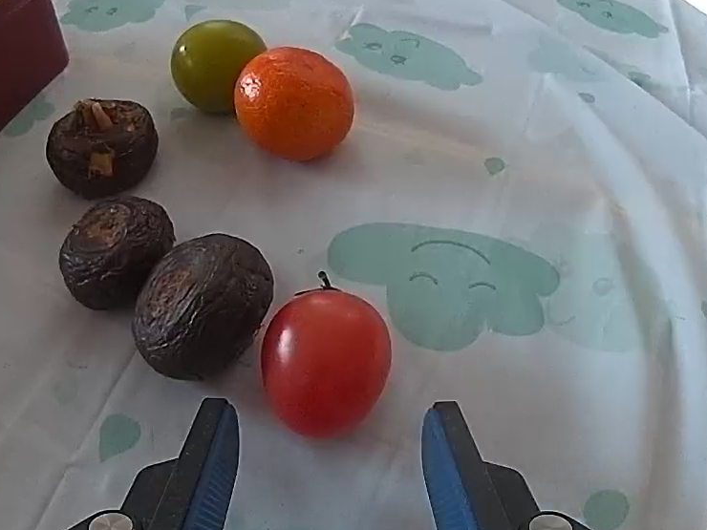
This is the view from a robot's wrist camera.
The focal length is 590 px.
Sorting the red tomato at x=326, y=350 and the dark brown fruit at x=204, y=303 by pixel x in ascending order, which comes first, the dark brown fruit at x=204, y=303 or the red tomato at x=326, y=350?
The dark brown fruit.
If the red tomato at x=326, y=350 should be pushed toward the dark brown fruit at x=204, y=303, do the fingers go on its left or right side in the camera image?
Right.
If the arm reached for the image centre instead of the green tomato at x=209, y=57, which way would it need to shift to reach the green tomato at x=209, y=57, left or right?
Left.
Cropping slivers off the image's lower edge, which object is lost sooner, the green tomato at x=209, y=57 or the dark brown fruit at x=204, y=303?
The dark brown fruit.
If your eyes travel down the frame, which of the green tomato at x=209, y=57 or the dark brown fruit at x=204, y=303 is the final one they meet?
The dark brown fruit.
